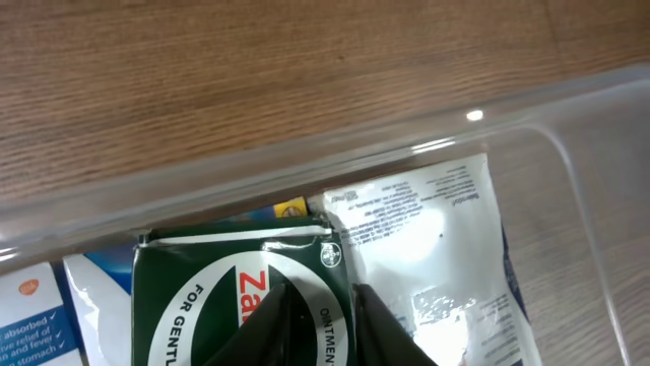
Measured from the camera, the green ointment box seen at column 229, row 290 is 8.6 cm away.
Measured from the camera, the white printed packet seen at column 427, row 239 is 12.1 cm away.
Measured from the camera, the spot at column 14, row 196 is 12.3 cm away.
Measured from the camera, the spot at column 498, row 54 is 20.4 cm away.
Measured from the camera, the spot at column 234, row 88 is 15.2 cm away.
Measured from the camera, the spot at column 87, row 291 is 10.0 cm away.
